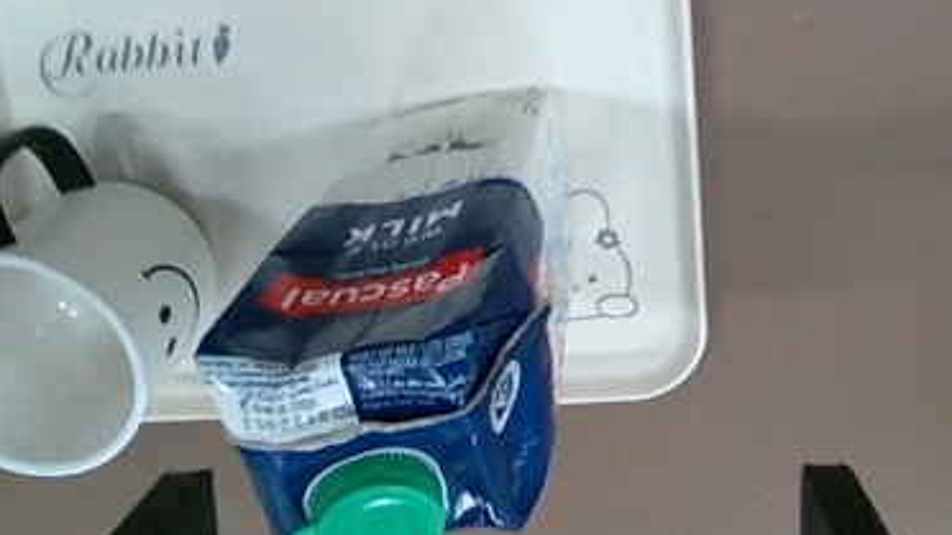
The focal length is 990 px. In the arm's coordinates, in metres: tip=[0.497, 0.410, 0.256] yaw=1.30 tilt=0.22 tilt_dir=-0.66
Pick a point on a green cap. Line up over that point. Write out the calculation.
Green cap: pixel (377, 503)
Going straight down, the gripper lands at: (593, 71)
Gap right in the image ≈ -0.035 m
Gap up in the image ≈ -0.038 m
Image right, in the arm's axes = (cos(yaw), sin(yaw)) = (cos(1.30), sin(1.30)) = (0.267, 0.964)
Image up, in the arm's axes = (-sin(yaw), cos(yaw)) = (-0.964, 0.267)
Move = gap right · image right + gap up · image up = -0.035 · (0.267, 0.964) + (-0.038) · (-0.964, 0.267) = (0.027, -0.044) m
New position = tip + move = (0.497, 0.410) + (0.027, -0.044) = (0.524, 0.366) m
Distance to move = √(0.027² + (-0.044)²) = 0.052 m
Already lined up (within 0.02 m)? 0.052 ≥ 0.02, so no
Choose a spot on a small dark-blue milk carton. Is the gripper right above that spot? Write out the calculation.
Small dark-blue milk carton: pixel (377, 367)
Going straight down, the gripper lands at: (593, 71)
Gap right in the image ≈ -0.037 m
Gap up in the image ≈ -0.012 m
Image right, in the arm's axes = (cos(yaw), sin(yaw)) = (cos(1.30), sin(1.30)) = (0.267, 0.964)
Image up, in the arm's axes = (-sin(yaw), cos(yaw)) = (-0.964, 0.267)
Move = gap right · image right + gap up · image up = -0.037 · (0.267, 0.964) + (-0.012) · (-0.964, 0.267) = (0.002, -0.039) m
New position = tip + move = (0.497, 0.410) + (0.002, -0.039) = (0.499, 0.371) m
Distance to move = √(0.002² + (-0.039)²) = 0.039 m
Lined up (within 0.02 m)? 0.039 ≥ 0.02, so no
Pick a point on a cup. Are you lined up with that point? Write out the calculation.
Cup: pixel (42, 336)
Going straight down, the gripper lands at: (593, 71)
Gap right in the image ≈ -0.232 m
Gap up in the image ≈ -0.107 m
Image right, in the arm's axes = (cos(yaw), sin(yaw)) = (cos(1.30), sin(1.30)) = (0.267, 0.964)
Image up, in the arm's axes = (-sin(yaw), cos(yaw)) = (-0.964, 0.267)
Move = gap right · image right + gap up · image up = -0.232 · (0.267, 0.964) + (-0.107) · (-0.964, 0.267) = (0.041, -0.252) m
New position = tip + move = (0.497, 0.410) + (0.041, -0.252) = (0.538, 0.158) m
Distance to move = √(0.041² + (-0.252)²) = 0.255 m
Lined up (within 0.02 m)? 0.255 ≥ 0.02, so no
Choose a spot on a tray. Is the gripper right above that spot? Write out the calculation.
Tray: pixel (218, 72)
Going straight down, the gripper lands at: (593, 71)
Gap right in the image ≈ -0.157 m
Gap up in the image ≈ -0.001 m
Image right, in the arm's axes = (cos(yaw), sin(yaw)) = (cos(1.30), sin(1.30)) = (0.267, 0.964)
Image up, in the arm's axes = (-sin(yaw), cos(yaw)) = (-0.964, 0.267)
Move = gap right · image right + gap up · image up = -0.157 · (0.267, 0.964) + (-0.001) · (-0.964, 0.267) = (-0.041, -0.152) m
New position = tip + move = (0.497, 0.410) + (-0.041, -0.152) = (0.456, 0.258) m
Distance to move = √((-0.041)² + (-0.152)²) = 0.157 m
Lined up (within 0.02 m)? 0.157 ≥ 0.02, so no
